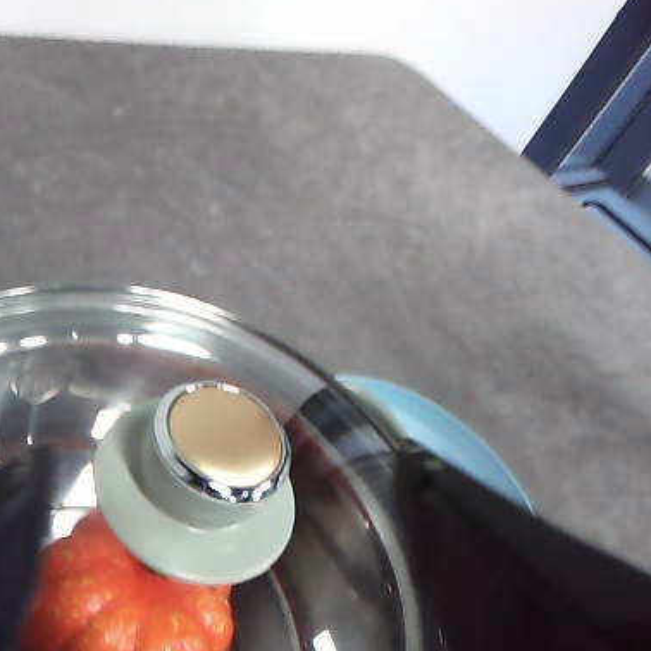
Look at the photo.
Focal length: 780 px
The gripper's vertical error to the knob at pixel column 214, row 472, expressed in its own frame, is 5 centimeters down.
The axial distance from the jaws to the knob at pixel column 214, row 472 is 8 centimeters.
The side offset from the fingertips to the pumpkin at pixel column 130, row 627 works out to 3 centimeters to the left.
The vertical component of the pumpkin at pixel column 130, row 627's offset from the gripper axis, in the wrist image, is 13 centimeters down.
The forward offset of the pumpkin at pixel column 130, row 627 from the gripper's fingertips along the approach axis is 10 centimeters.
